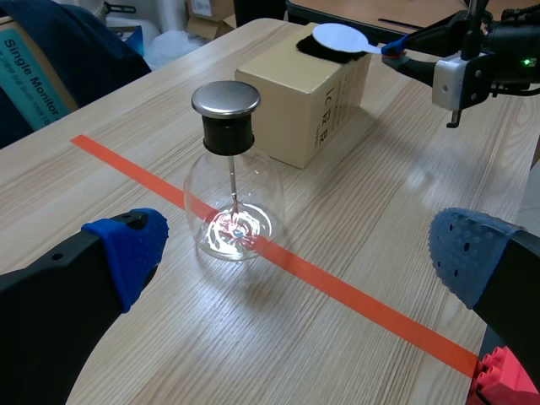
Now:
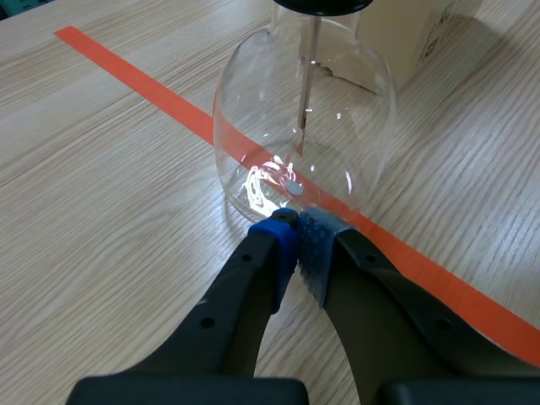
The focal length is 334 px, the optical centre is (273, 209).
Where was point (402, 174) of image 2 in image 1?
[305, 218]
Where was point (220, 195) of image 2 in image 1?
[192, 242]
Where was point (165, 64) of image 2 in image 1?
[151, 157]
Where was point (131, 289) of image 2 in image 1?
[141, 303]
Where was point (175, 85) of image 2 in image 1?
[159, 172]
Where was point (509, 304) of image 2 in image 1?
[362, 288]
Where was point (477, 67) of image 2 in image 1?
[358, 143]
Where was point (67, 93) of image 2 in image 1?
[86, 183]
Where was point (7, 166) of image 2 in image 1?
[53, 236]
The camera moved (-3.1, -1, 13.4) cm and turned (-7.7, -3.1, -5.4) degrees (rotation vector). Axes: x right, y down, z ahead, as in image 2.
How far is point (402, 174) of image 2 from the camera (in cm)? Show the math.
Match in image 1: (305, 218)
Lens distortion: small
With the camera's turn undone = (305, 218) rotated by (7.7, 3.1, 5.4) degrees = (325, 177)
Parallax in x = 325 - 402 = -77 px
Pixels from centre = 325 - 273 = 52 px
Depth = (focal length * move right - pixels from centre * move ahead) / parallax = (334 * (-3.1) - 52 * 13.4) / (-77) = (-1035.4 - 696.8) / (-77) = -1732.2 / (-77) = 22.5 cm
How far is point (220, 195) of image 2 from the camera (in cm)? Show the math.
Match in image 1: (192, 242)
Lens distortion: small
With the camera's turn undone = (192, 242) rotated by (7.7, 3.1, 5.4) degrees = (211, 190)
Parallax in x = 211 - 220 = -9 px, too small to triangulate
Depth ≈ 21.1 cm
